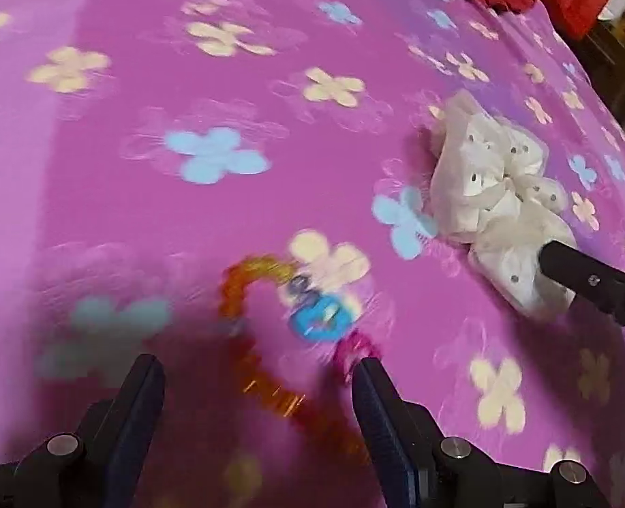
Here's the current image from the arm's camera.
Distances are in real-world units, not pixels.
Q1. Between point (386, 54) and point (478, 480), what's the distance? Tell me briefly.
A1. The estimated distance from point (478, 480) to point (386, 54) is 28.8 cm.

Q2. Checking: how far is point (386, 54) from my camera right now? Use a full sentence.
A2. In this image, the depth of point (386, 54) is roughly 28.3 cm.

Q3. Point (110, 160) vs point (405, 226): is the first one nearer the camera?
A3. Yes

Q4. Tell me how much more distant point (506, 203) is than point (478, 480). Use a full sentence.
A4. How much farther point (506, 203) is than point (478, 480) from the camera: 12.6 cm.

Q5. distance camera point (110, 367)
Use a full sentence.
A5. Relative to the camera, point (110, 367) sits at a depth of 11.8 cm.

Q6. Judging from the image, how far is point (405, 226) from point (506, 203)? Use a full sentence.
A6. Point (506, 203) lies at a distance from point (405, 226) of about 5.4 cm.

Q7. Looking at this photo, what's the depth of point (105, 309)? Tell me briefly.
A7. Looking through the camera, point (105, 309) is about 12.6 cm away.

